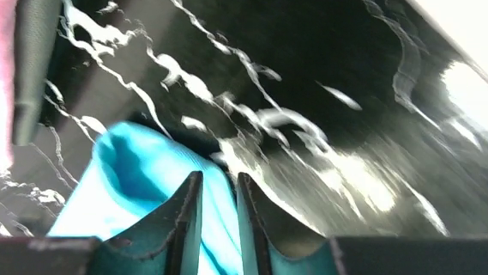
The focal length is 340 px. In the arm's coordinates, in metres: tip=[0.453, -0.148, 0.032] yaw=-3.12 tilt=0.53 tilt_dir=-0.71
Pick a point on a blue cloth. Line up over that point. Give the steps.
Blue cloth: pixel (138, 167)
Going straight down, the gripper lands at: (233, 159)
Gap right in the image ≈ -0.051 m
Gap up in the image ≈ -0.014 m
Image right, in the arm's axes = (cos(yaw), sin(yaw)) = (cos(-3.12), sin(-3.12)) = (-1.000, -0.022)
Image up, in the arm's axes = (-sin(yaw), cos(yaw)) = (0.022, -1.000)
Move = gap right × image right + gap up × image up = -0.051 × (-1.000, -0.022) + (-0.014) × (0.022, -1.000) = (0.051, 0.015) m
Target = tip + move = (0.453, -0.148) + (0.051, 0.015) = (0.504, -0.133) m
Distance to move = √(0.051² + 0.015²) = 0.053 m
Lined up before moving (within 0.02 m)? 0.053 ≥ 0.02, so no
